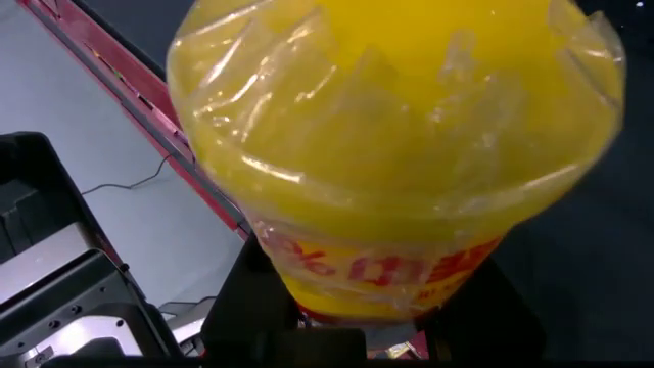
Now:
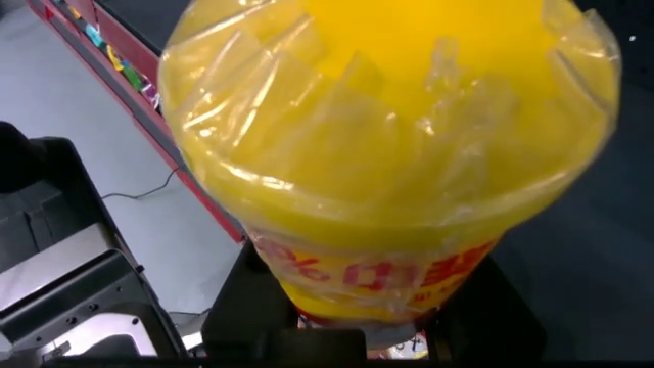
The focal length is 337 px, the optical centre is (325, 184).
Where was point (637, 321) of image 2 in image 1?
[639, 323]
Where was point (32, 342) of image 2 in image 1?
[14, 348]
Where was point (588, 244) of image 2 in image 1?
[587, 241]
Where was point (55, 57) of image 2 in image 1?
[35, 44]
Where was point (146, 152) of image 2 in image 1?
[136, 141]
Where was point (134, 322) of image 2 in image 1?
[119, 324]
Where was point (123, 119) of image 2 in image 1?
[110, 107]
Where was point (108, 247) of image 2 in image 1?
[89, 247]
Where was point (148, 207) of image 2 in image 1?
[141, 197]
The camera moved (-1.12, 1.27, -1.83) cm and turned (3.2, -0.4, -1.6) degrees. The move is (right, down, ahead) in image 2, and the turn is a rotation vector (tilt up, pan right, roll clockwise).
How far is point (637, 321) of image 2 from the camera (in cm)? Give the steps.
Same point in image 1: (639, 323)
Lens distortion: small
Without the rotation = (639, 323) rotated by (-3.2, 0.4, 1.6) degrees = (647, 356)
Disparity in y = 356 - 321 = 35 px
Pixels from centre = 356 - 184 = 172 px
Depth = (focal length * move down - pixels from centre * move ahead) / disparity = (337 * 1.27 - 172 * (-1.83)) / 35 = (427.99 - (-314.76)) / 35 = 742.75 / 35 = 21.2 cm
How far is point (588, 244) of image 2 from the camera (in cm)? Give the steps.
Same point in image 1: (587, 241)
Lens distortion: small
Without the rotation = (587, 241) rotated by (-3.2, 0.4, 1.6) degrees = (592, 268)
Disparity in y = 268 - 244 = 24 px
Pixels from centre = 268 - 184 = 84 px
Depth = (focal length * move down - pixels from centre * move ahead) / disparity = (337 * 1.27 - 84 * (-1.83)) / 24 = (427.99 - (-153.72)) / 24 = 581.71 / 24 = 24.2 cm
